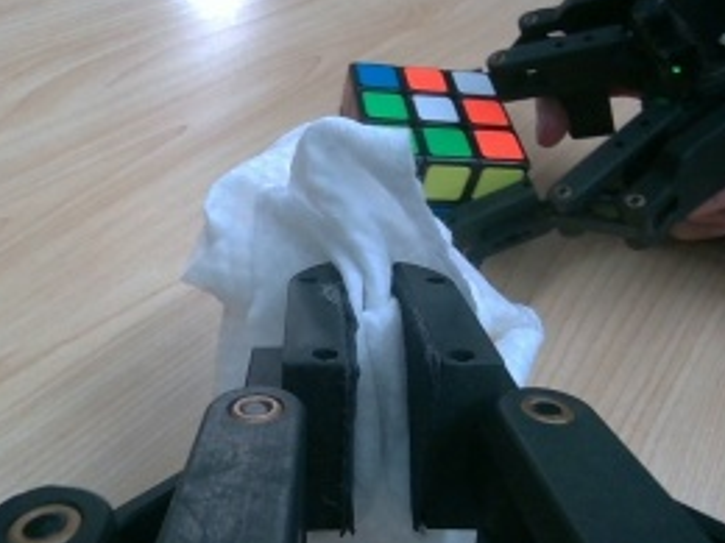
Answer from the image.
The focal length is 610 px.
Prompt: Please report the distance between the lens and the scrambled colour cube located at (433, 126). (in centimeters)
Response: about 20.9 cm

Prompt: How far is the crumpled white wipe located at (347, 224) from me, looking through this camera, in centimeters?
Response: about 9.9 cm

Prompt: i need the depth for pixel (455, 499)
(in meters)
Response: about 0.078 m

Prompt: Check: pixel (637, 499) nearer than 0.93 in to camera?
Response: no

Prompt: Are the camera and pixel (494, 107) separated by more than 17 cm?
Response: yes

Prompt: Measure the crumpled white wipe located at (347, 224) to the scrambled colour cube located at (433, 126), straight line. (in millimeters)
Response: about 120 mm

